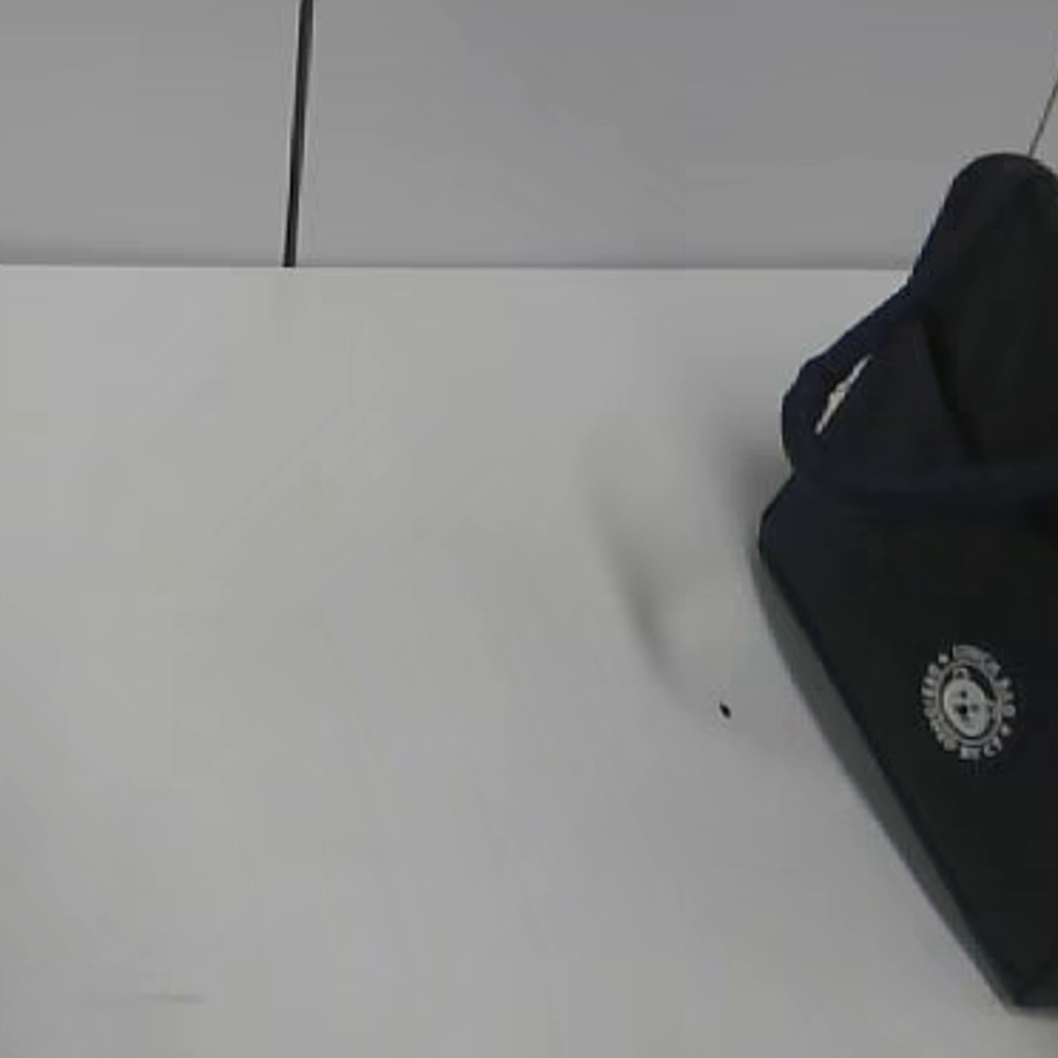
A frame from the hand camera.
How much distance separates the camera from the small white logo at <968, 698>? Roughly 41.7 centimetres.
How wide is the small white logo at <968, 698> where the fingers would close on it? Roughly 3.2 centimetres.
